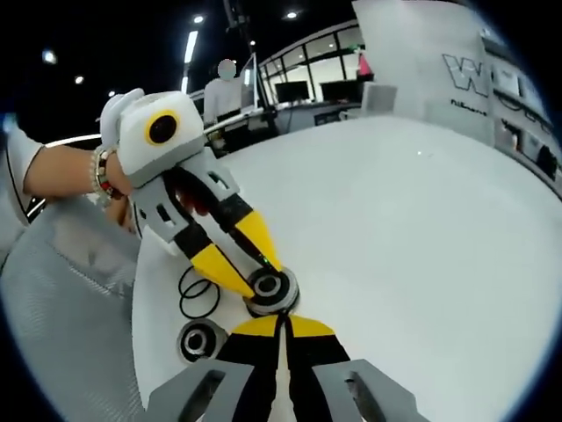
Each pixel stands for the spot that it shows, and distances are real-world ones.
What is the distance between the spot at pixel (x=400, y=119) and the spot at pixel (x=422, y=227), measured point to point? -> 0.929m
How far away from the viewer does the spot at pixel (x=363, y=76) sit? -> 1.564m
At what distance from the camera does the spot at pixel (x=352, y=363) appear? -> 0.050m
What's the spatial distance between the spot at pixel (x=422, y=299) and the spot at pixel (x=363, y=76)? -> 2.505m
quick check: the spot at pixel (x=413, y=164) or the spot at pixel (x=422, y=227) closer to cam? -> the spot at pixel (x=422, y=227)
Measure the spot at pixel (x=413, y=164) to the spot at pixel (x=335, y=189), straight line. -> 0.187m
Looking at this photo, is the spot at pixel (x=335, y=189) or the spot at pixel (x=400, y=119) farther from where the picture was taken? -> the spot at pixel (x=400, y=119)
How far into the scene is the spot at pixel (x=422, y=299), counting from the camera? -> 0.104m
